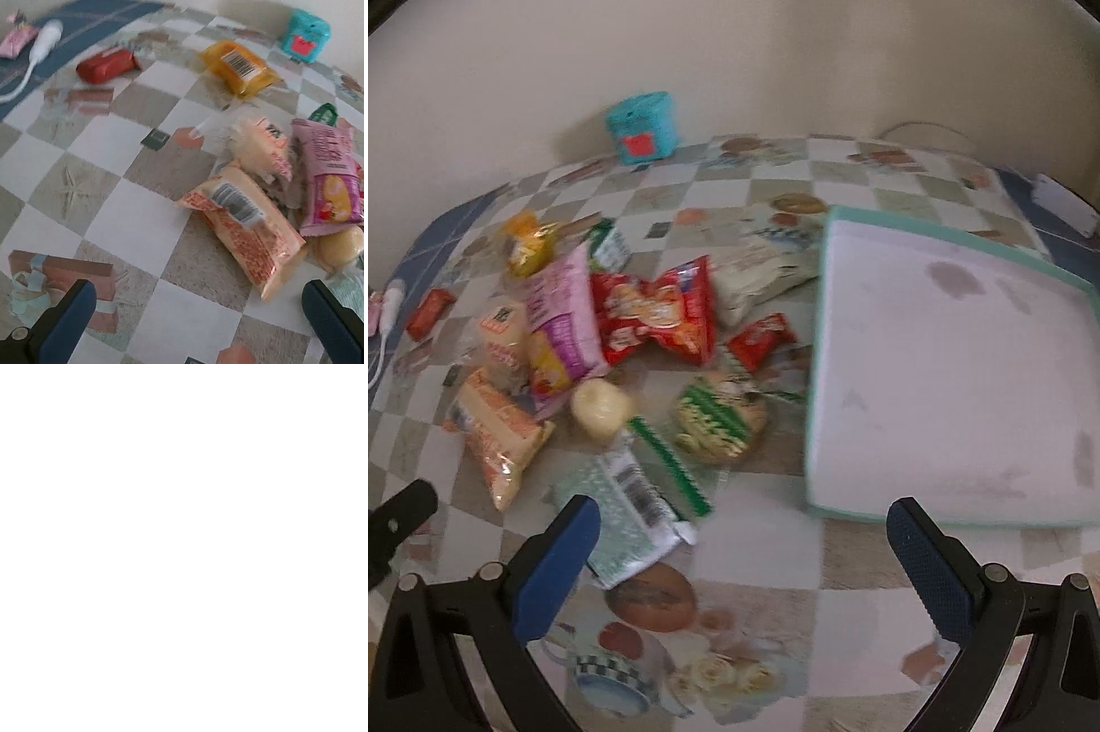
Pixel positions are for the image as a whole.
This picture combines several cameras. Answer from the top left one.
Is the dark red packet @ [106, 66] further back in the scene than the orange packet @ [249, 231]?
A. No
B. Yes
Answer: B
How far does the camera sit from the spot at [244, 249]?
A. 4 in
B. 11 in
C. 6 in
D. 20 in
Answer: C
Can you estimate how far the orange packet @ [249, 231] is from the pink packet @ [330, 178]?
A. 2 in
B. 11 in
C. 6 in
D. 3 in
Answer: D
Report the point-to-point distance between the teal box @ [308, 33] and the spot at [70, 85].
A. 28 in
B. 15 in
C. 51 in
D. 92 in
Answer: B
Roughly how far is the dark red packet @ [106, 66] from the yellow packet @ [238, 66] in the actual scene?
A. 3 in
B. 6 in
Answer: B
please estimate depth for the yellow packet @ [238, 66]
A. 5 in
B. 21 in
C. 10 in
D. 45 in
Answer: C
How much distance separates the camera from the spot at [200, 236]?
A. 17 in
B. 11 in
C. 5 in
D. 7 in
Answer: D
